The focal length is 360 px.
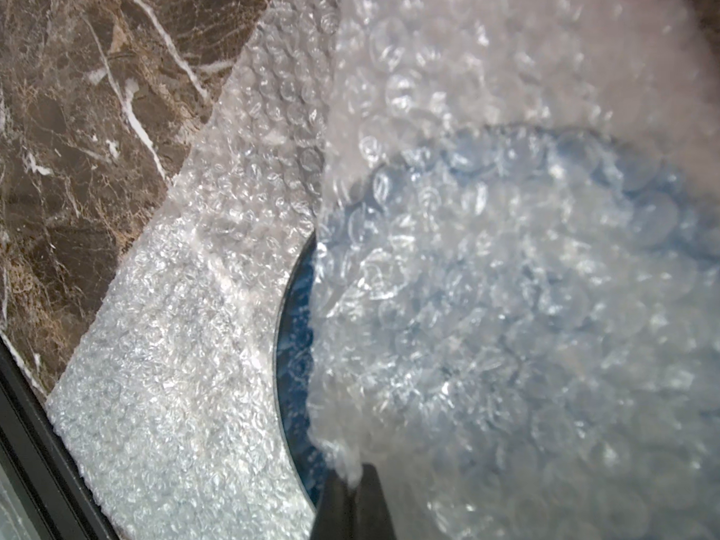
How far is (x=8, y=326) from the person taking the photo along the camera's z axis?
239 millimetres

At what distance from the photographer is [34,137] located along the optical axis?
0.226m

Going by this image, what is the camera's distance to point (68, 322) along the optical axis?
21.8cm

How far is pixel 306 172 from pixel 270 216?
0.026 metres

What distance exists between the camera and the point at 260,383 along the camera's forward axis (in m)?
0.170

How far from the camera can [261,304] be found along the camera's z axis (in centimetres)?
17.0

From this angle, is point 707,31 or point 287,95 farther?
point 287,95

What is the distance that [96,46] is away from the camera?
0.676ft

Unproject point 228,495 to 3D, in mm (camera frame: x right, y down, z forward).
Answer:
(-67, 108, 175)

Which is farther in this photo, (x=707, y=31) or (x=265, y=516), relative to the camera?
(x=265, y=516)

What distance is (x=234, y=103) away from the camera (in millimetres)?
173

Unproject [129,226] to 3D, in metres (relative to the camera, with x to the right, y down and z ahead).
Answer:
(-0.132, -0.023, 0.200)

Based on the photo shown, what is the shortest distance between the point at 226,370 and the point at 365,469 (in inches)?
4.41

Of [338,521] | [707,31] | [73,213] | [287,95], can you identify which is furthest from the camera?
[73,213]

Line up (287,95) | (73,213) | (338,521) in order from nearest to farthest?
(338,521) → (287,95) → (73,213)

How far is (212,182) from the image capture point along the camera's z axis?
0.577 feet

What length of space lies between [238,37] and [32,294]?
206 mm

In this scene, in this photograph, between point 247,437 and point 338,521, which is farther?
point 247,437

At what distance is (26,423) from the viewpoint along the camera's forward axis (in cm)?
23.5

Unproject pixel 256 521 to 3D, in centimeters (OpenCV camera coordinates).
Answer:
(-5.1, 11.7, 17.0)

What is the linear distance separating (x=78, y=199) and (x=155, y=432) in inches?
5.45

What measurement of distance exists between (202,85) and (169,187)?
0.169ft

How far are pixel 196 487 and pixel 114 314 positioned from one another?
0.332 feet
